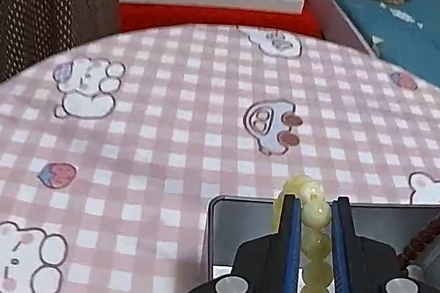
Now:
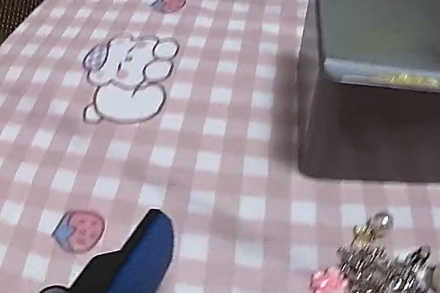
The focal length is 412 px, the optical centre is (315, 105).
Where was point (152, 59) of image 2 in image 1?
[40, 264]
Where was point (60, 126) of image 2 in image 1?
out of view
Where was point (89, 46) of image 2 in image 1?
out of view
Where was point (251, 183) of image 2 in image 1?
out of view
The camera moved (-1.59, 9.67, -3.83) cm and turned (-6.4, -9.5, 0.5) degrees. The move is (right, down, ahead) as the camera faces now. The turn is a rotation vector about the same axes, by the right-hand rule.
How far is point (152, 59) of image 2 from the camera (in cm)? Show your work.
In image 1: (40, 264)
Lens distortion: too large to triangulate
Depth: about 24.6 cm
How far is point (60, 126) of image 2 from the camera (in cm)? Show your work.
In image 1: out of view, so can't triangulate
Depth: about 19.7 cm
